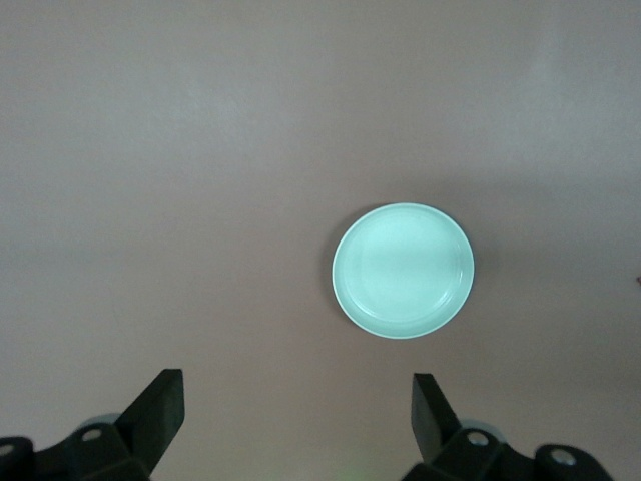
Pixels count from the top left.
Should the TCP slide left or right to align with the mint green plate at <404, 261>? right
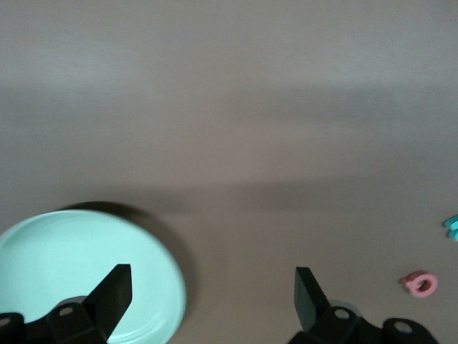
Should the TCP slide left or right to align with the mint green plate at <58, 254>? left
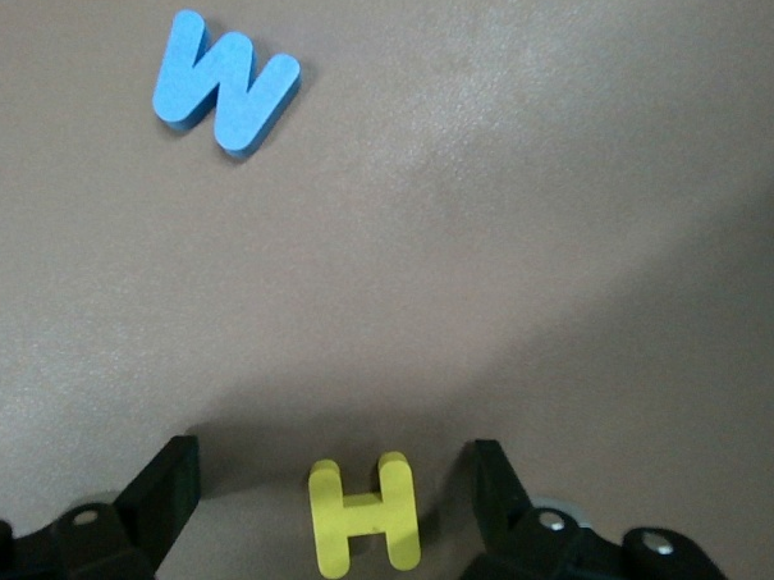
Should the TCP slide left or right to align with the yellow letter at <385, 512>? right
